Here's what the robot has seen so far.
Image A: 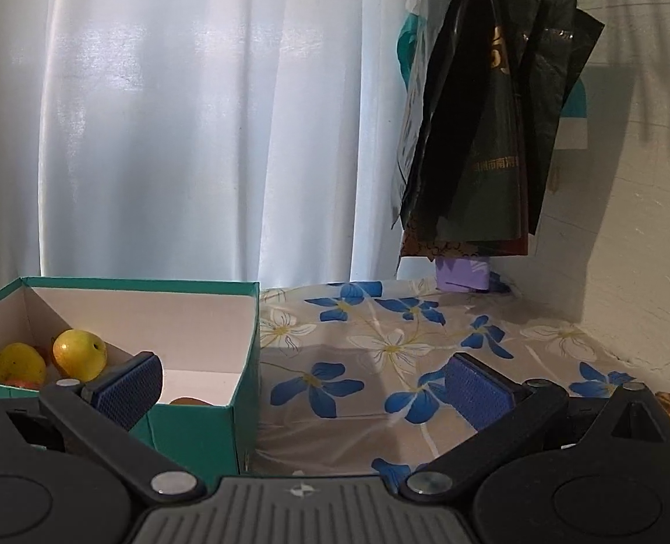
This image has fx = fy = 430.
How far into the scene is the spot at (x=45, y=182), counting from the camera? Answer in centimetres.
I'd estimate 49.1 centimeters.
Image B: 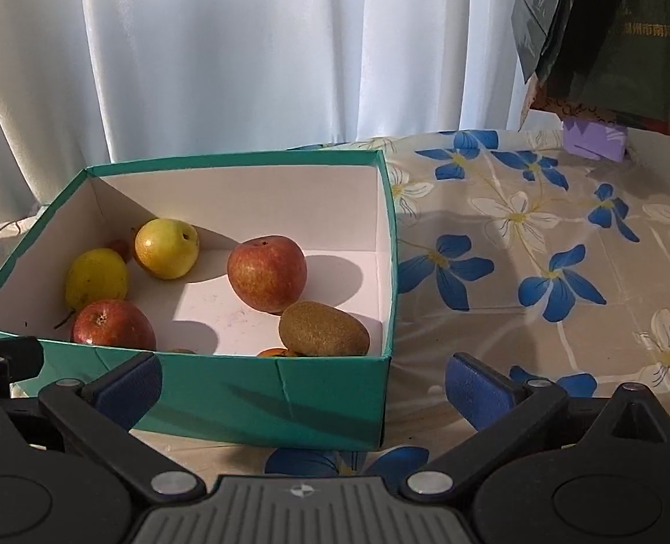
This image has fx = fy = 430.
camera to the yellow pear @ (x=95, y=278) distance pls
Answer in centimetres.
That's 33.4 centimeters.
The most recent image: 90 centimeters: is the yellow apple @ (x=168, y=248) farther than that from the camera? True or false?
false
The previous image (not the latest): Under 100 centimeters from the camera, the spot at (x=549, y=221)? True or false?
true
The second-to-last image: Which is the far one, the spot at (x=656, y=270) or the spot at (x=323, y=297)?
The spot at (x=323, y=297).
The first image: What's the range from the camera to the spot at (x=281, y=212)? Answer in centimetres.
66.0 centimeters, roughly.
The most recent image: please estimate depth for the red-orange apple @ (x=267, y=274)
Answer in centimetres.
Approximately 32.8 centimeters.
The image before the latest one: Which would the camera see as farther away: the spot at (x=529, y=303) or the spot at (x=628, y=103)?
The spot at (x=529, y=303), by depth.
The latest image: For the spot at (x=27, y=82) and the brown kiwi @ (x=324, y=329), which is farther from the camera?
It's the spot at (x=27, y=82).
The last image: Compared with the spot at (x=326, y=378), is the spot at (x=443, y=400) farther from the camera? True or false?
true
